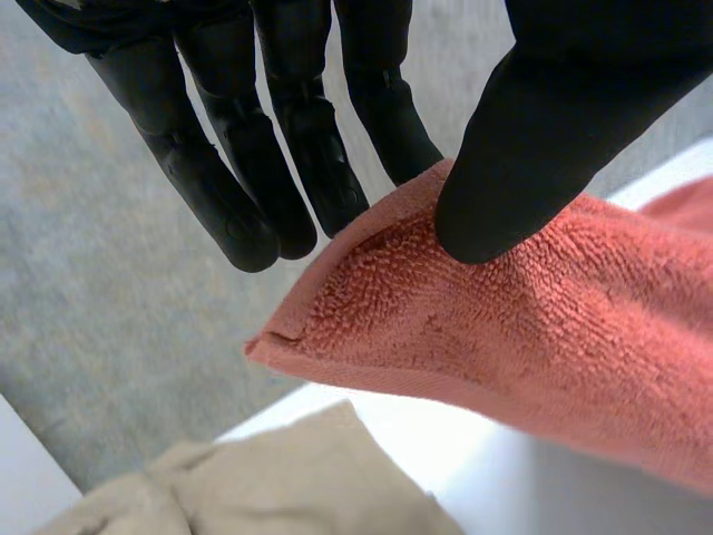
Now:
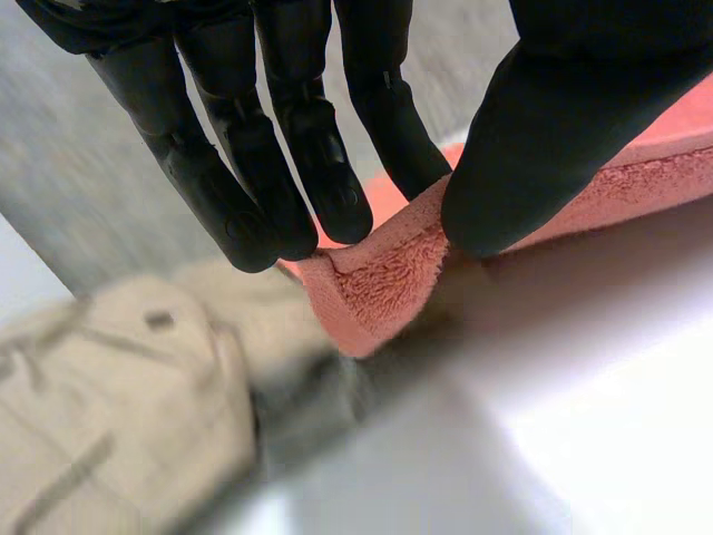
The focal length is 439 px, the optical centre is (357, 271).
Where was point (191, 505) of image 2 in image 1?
out of view
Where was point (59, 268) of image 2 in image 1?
[55, 444]
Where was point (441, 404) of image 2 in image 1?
out of view
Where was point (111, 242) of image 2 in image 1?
[111, 417]
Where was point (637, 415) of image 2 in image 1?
out of view
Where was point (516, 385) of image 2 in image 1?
out of view
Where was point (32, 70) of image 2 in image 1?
[57, 268]
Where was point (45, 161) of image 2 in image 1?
[56, 345]
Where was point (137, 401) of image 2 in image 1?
out of view
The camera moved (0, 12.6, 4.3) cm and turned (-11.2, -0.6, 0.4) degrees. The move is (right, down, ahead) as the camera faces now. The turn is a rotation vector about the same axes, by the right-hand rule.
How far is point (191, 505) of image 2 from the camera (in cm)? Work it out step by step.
Match in image 1: out of view, so can't triangulate
Estimated depth ≈ 20.1 cm
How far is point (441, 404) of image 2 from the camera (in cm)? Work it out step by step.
Match in image 1: out of view, so can't triangulate
Estimated depth ≈ 20.7 cm
